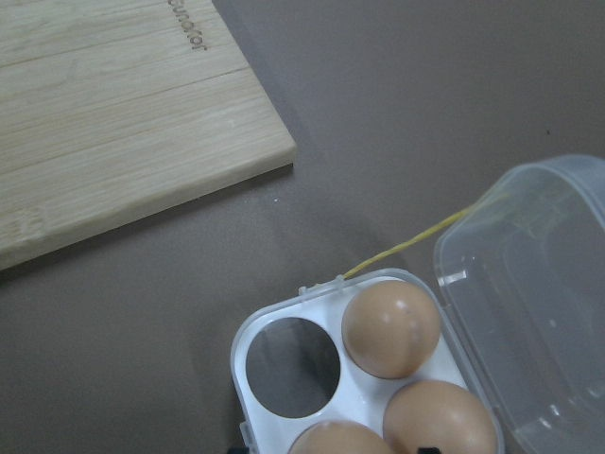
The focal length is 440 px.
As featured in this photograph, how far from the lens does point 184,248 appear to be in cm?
23.7

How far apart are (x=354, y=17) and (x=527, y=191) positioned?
0.791 ft

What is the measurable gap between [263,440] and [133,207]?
12.9 centimetres

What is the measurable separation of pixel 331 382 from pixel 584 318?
0.114 meters

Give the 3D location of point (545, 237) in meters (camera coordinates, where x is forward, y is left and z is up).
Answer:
(0.173, -0.096, -0.003)

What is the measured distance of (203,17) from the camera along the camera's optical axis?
0.285 meters

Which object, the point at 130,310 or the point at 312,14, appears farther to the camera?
the point at 312,14

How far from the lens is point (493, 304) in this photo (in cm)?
19.9

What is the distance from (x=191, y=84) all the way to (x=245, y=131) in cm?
4.5

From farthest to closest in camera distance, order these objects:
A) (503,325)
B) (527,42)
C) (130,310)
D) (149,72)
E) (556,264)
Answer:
(527,42) > (149,72) > (130,310) > (503,325) > (556,264)

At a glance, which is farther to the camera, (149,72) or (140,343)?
(149,72)

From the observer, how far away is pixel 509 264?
194 mm

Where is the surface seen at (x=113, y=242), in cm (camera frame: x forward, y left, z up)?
(23.2, 10.0, -0.7)

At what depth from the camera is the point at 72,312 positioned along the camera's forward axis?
214 millimetres

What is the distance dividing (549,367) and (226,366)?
0.146 m

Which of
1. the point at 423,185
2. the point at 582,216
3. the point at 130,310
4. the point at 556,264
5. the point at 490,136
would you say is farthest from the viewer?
the point at 490,136

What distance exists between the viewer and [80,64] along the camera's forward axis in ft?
0.833

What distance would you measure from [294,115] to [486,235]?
14.9 centimetres

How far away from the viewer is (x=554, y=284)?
179 millimetres

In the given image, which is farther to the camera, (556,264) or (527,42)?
(527,42)

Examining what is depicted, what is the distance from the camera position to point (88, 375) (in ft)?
0.670

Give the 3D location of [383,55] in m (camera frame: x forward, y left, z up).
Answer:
(0.324, -0.059, 0.129)

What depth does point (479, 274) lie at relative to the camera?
0.201 meters
